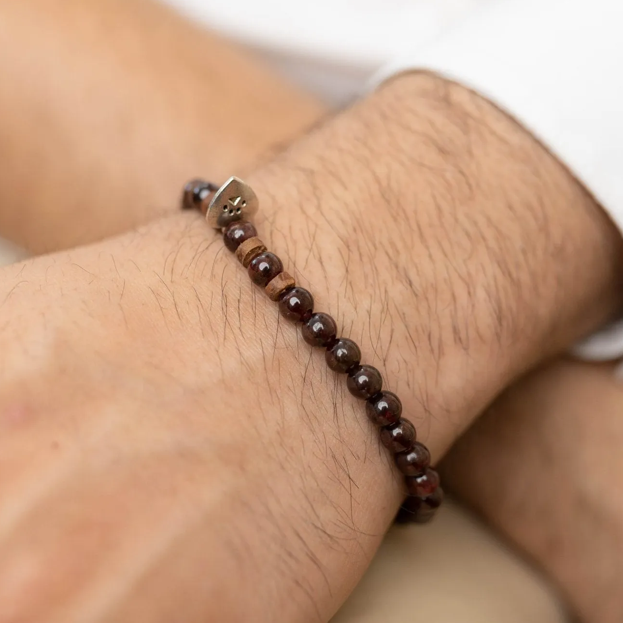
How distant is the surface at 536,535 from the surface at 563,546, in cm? 0.5 cm
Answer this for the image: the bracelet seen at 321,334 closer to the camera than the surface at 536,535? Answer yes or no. yes
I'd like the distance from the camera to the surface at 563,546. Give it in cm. 23.6 cm
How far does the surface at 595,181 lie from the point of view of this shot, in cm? 21.4 cm
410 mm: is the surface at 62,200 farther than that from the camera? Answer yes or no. no
